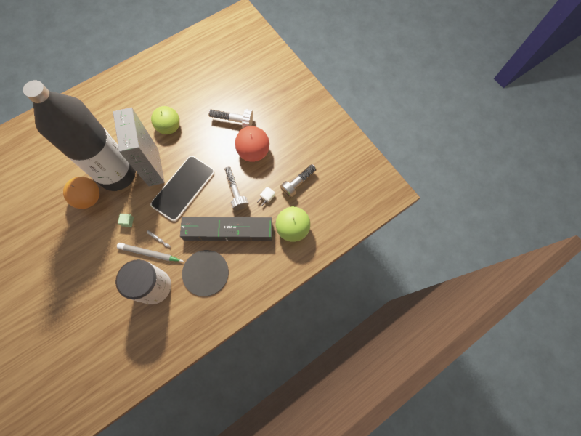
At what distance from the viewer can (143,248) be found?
2.660 ft

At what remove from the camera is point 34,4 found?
198.4cm

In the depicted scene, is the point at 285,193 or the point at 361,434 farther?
the point at 285,193

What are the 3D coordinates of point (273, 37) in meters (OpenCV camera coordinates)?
(-0.046, -0.482, 1.007)

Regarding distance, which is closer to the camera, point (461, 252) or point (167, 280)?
point (167, 280)

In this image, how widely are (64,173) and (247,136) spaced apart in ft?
1.43

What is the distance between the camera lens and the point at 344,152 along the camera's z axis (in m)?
0.91

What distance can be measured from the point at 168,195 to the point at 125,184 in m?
0.10

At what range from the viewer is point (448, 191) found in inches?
67.92

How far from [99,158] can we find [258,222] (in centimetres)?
33.7

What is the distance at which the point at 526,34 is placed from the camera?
2.02 metres

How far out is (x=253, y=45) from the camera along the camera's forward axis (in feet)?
3.27

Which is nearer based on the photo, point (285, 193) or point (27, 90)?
point (27, 90)

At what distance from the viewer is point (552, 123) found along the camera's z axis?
1.85m

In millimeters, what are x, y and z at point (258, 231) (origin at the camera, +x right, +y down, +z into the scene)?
(-67, 29, 805)

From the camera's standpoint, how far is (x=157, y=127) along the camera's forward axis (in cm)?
86.6

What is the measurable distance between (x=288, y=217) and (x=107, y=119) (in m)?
0.52
